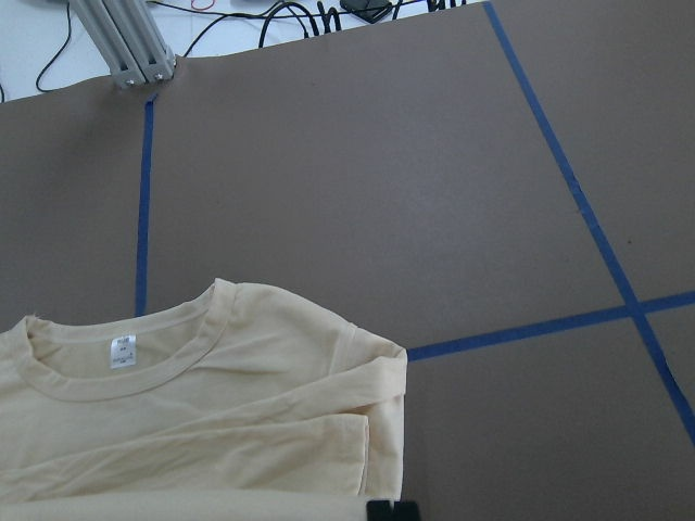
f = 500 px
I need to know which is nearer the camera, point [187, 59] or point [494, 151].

point [494, 151]

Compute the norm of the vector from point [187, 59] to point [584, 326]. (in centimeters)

51.6

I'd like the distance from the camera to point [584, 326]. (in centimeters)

38.4

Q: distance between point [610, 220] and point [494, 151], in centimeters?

12.1

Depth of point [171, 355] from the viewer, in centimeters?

40.3

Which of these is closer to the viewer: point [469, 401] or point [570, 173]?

point [469, 401]

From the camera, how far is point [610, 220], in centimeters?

42.7

